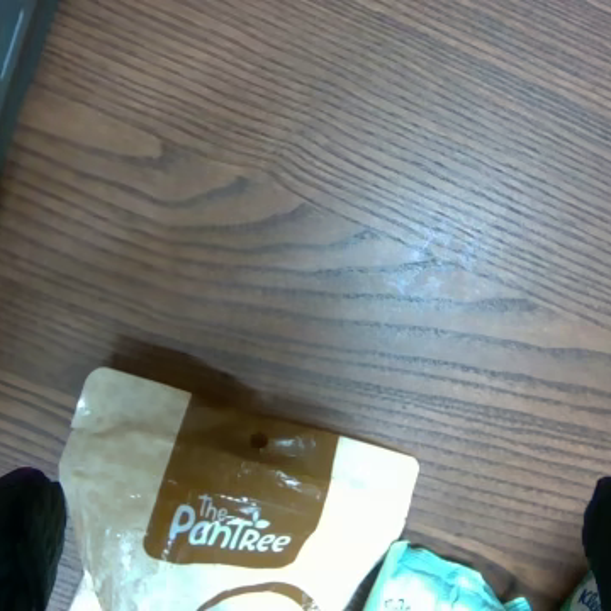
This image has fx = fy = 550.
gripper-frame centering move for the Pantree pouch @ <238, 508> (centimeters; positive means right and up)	[-3, -10]
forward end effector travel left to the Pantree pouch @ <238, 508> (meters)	0.10
